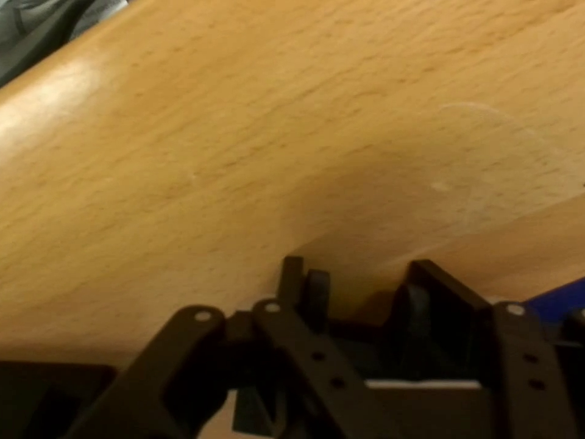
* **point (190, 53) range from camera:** 0.129 metres
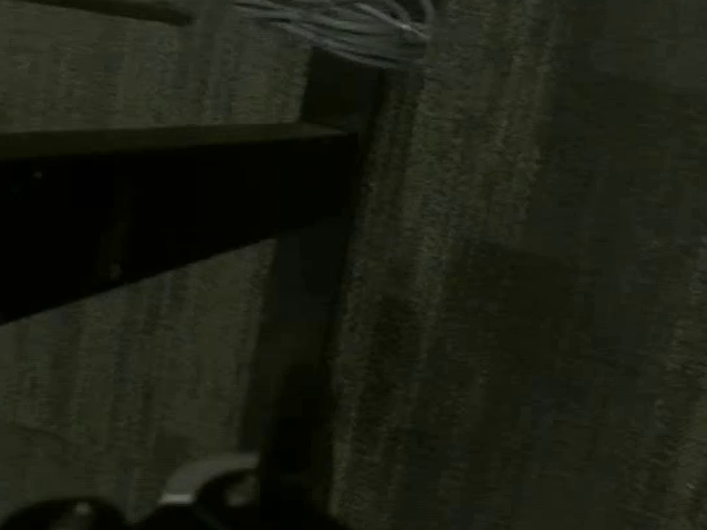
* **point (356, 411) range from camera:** 1.029 metres
